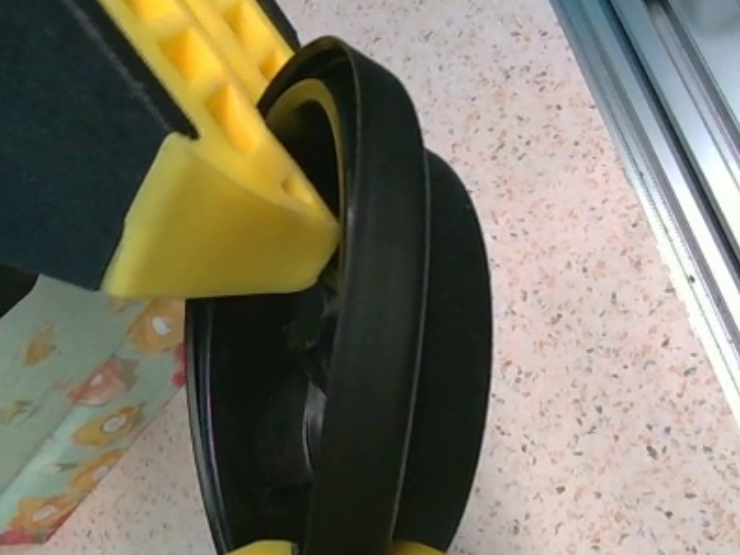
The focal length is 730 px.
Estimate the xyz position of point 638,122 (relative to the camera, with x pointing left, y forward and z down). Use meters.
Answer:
(-0.111, 0.314, -0.064)

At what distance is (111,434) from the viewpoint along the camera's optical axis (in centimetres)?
39.1

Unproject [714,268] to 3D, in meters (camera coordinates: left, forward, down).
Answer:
(-0.130, 0.284, -0.003)

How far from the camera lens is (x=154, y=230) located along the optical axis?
0.364ft

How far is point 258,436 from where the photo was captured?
14.9cm

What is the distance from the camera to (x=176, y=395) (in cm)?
40.3

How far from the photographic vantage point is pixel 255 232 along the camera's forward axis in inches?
4.65

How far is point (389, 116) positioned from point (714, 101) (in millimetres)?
258

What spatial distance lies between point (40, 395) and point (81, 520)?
0.124m

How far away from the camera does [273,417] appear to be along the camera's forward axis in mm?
150

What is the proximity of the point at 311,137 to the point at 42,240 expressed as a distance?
47 millimetres

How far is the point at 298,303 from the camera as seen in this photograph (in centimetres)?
14.0

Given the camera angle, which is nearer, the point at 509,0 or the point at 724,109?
the point at 724,109

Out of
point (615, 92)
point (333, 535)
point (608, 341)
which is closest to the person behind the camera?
point (333, 535)

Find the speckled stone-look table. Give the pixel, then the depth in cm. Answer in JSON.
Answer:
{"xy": [623, 243], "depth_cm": 30.3}

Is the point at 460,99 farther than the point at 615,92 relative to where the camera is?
Yes

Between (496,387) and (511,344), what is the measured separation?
0.064 ft

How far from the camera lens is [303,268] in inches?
5.06

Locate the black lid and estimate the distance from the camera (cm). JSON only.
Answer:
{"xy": [380, 337], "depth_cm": 7.7}
